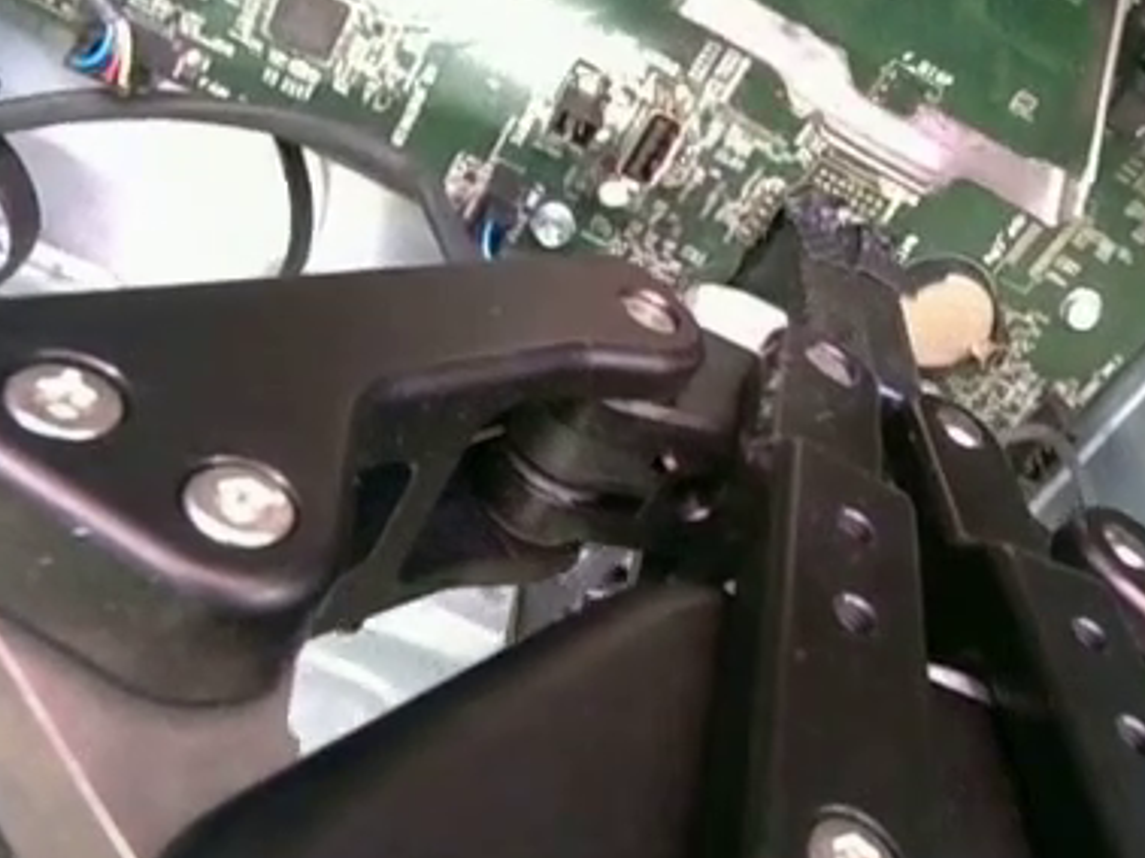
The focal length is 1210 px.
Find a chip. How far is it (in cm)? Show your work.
Position in the image: (307, 19)
Endpoints: (273, 5), (341, 39)
Span in the image = sqrt((341 - 273)^2 + (39 - 5)^2) = 76 px
True span ≈ 1.2 cm
Distance from the camera = focal length * true span / span in the image = 1210 * 1.2 / 76 = 19.1 cm
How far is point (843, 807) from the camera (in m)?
0.066
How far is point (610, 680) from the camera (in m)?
0.076
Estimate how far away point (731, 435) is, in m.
0.116
